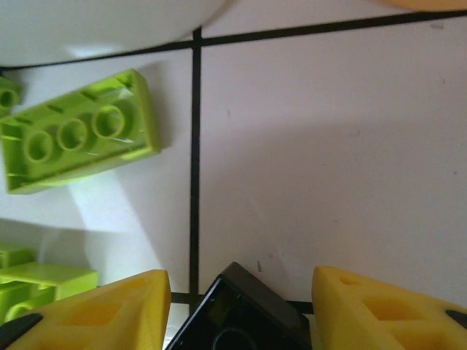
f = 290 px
If this photo were printed on thin paper and held up to a light, would the black brick @ (241, 317) look to the right or left of the lime brick @ (76, 139) when seen from the front?
Right
In the camera image, the lime brick @ (76, 139) is present on which side of the black brick @ (241, 317): right or left?
Left
Cutting away the image from the top down, is the lime brick @ (76, 139) gone before the black brick @ (241, 317)?
Yes
Cropping slivers off the image's lower edge, which object is lost sooner, the black brick @ (241, 317) or the lime brick @ (76, 139)?
The black brick
